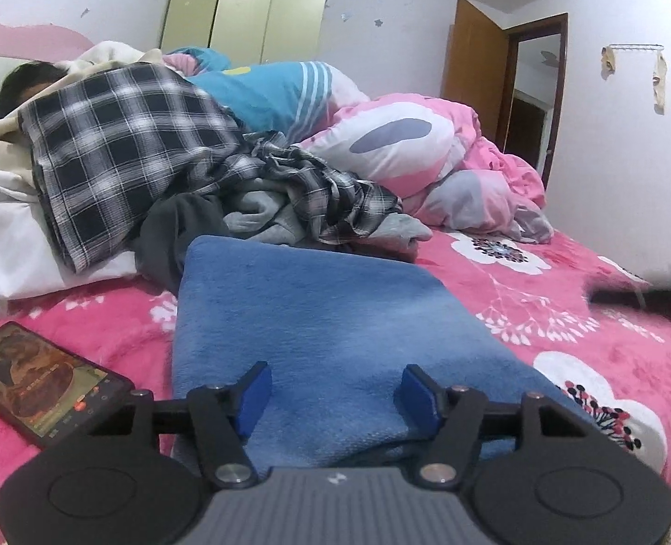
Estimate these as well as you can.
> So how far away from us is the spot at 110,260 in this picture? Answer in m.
0.281
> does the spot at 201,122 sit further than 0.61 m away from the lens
no
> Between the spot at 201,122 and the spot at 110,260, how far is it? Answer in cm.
21.2
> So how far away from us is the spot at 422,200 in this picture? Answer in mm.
708
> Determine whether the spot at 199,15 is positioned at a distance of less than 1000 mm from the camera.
no
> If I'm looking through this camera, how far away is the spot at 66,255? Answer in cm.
23.5
